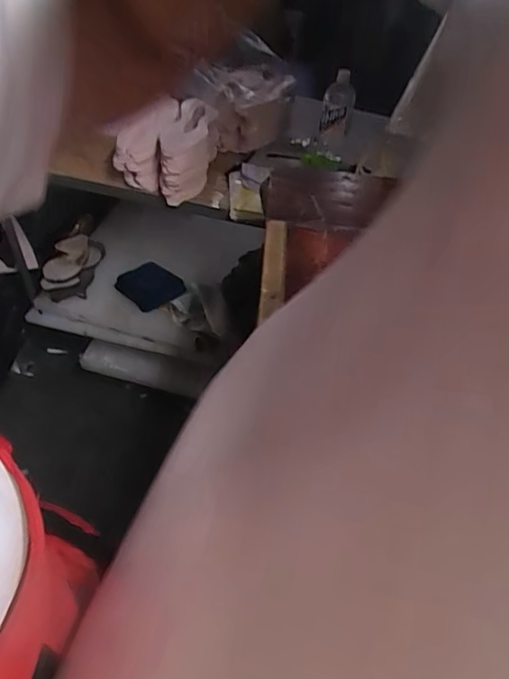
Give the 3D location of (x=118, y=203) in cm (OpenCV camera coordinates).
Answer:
(-46.7, -46.7, 174.8)

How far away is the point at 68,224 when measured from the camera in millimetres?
1727

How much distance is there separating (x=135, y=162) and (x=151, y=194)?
0.079 m

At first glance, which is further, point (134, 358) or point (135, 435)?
point (135, 435)

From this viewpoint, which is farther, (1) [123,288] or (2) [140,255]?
(2) [140,255]

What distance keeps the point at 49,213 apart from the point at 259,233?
72.6 cm

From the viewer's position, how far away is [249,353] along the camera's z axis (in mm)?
588

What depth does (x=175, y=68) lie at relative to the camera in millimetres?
1180

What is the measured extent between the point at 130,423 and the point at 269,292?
1101mm

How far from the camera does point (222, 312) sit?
1.348 m

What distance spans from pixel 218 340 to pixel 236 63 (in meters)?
0.753

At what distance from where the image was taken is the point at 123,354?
148.3cm

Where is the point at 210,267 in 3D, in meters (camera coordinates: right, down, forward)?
(-0.148, -0.242, 1.707)

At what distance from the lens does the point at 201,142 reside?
1.106 meters

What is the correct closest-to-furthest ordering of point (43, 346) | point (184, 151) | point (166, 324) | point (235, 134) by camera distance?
1. point (184, 151)
2. point (235, 134)
3. point (166, 324)
4. point (43, 346)

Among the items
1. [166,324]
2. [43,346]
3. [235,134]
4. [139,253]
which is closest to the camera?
[235,134]

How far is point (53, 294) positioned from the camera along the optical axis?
1405 mm

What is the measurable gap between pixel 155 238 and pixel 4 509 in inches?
60.85

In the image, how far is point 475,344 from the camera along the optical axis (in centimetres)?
53.8

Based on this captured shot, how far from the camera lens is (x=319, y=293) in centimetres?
58.8

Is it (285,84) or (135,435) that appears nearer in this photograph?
(285,84)

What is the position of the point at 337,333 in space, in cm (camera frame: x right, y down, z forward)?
(9.5, -0.7, 58.6)

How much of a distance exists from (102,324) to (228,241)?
48.2cm
